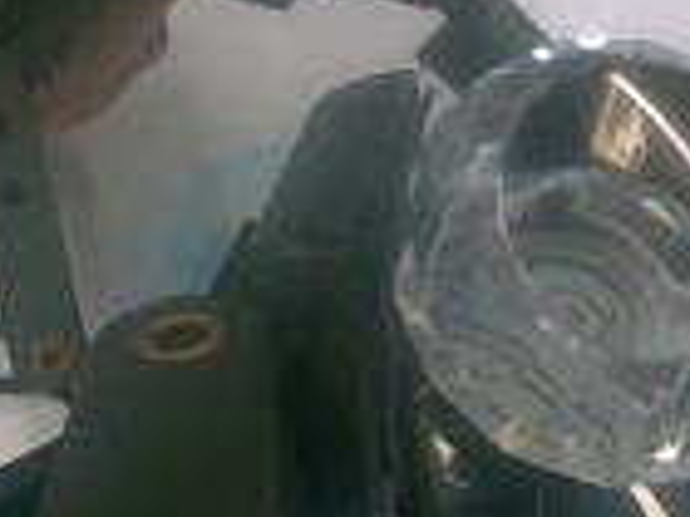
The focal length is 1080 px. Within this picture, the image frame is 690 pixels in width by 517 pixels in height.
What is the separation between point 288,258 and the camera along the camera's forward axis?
0.08 metres

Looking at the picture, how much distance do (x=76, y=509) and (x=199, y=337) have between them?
0.055 ft

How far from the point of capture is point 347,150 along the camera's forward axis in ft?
0.30

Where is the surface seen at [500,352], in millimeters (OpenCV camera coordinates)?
(12, 7, 79)

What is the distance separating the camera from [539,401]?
77mm

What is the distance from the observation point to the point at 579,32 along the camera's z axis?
307 millimetres

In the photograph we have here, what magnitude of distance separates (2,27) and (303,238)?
10.0 centimetres

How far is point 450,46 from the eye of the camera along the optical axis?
0.19m

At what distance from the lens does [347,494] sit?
8.0 cm

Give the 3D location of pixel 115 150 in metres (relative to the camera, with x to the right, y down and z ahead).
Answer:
(-0.058, -0.029, 0.287)

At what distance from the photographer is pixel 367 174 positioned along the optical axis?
8.5 cm

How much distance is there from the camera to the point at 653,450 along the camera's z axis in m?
0.07

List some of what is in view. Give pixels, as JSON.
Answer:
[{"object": "faceted clear knob", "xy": [618, 258]}]

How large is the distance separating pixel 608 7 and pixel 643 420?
26.1 centimetres
